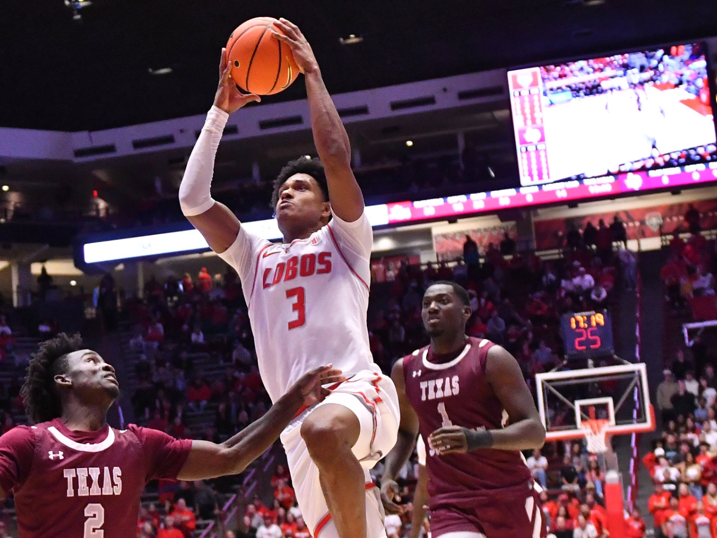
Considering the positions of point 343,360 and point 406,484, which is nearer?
point 343,360

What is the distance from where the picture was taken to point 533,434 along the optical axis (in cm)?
583

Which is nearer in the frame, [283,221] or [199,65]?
[283,221]

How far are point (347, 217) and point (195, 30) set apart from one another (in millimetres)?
18700

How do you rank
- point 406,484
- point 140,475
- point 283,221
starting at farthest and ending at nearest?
point 406,484
point 283,221
point 140,475

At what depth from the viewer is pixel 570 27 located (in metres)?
25.2

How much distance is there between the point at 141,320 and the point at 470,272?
7.89 metres

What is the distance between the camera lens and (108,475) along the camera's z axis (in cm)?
458

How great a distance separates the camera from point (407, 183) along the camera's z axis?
2756cm

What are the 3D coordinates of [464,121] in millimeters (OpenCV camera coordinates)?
(2694, -3756, 29767)

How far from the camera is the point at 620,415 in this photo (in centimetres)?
1605

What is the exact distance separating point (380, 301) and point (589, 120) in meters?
6.07

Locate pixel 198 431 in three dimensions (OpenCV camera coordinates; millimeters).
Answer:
(-3029, 3091, 21752)

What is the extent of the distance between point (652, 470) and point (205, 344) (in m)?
11.6

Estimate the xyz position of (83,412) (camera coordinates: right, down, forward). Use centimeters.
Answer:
(-115, 60, 476)

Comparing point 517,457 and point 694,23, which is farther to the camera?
point 694,23

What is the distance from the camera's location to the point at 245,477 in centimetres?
2008

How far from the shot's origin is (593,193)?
24468mm

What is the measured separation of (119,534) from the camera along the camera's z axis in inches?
179

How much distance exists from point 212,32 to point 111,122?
6.59 meters

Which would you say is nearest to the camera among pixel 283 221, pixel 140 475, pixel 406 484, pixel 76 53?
pixel 140 475

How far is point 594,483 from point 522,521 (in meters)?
10.8

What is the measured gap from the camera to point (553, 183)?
24.3m
